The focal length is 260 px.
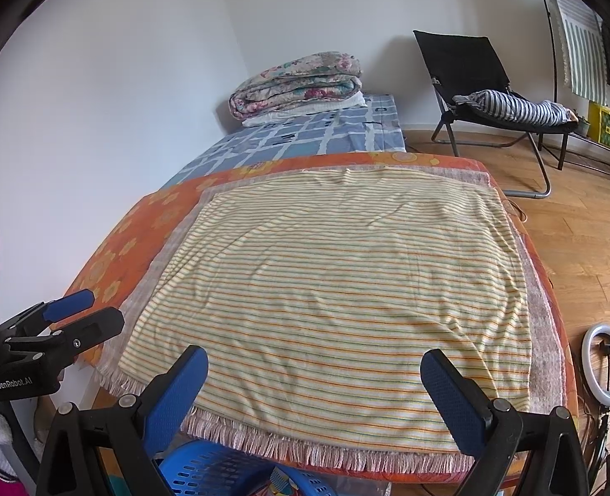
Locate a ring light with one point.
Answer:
(607,358)

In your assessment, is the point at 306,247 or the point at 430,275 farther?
the point at 306,247

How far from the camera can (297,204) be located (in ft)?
1.503

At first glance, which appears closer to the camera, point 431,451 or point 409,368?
point 431,451

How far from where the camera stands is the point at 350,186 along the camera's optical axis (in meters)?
0.469

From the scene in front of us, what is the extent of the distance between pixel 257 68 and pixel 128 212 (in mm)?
1440

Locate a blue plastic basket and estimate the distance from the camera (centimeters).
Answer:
(210, 479), 27.2 centimeters

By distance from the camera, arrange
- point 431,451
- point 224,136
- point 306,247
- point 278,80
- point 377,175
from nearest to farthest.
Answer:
point 431,451
point 306,247
point 377,175
point 278,80
point 224,136

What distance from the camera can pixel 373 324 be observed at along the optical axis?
0.256 metres

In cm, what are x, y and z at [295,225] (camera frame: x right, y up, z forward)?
(-1.5, 3.6, 41.2)

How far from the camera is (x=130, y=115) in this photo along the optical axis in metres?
0.811

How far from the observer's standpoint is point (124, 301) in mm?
389

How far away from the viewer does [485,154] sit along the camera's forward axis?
1172 millimetres

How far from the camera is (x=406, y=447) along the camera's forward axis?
15.6 cm

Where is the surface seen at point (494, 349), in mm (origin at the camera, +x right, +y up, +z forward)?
(192, -97, 193)

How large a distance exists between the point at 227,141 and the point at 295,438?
1.381 metres

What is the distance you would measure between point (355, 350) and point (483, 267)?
19.9 cm

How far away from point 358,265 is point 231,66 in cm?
179.5

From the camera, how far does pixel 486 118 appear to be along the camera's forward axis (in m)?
0.661
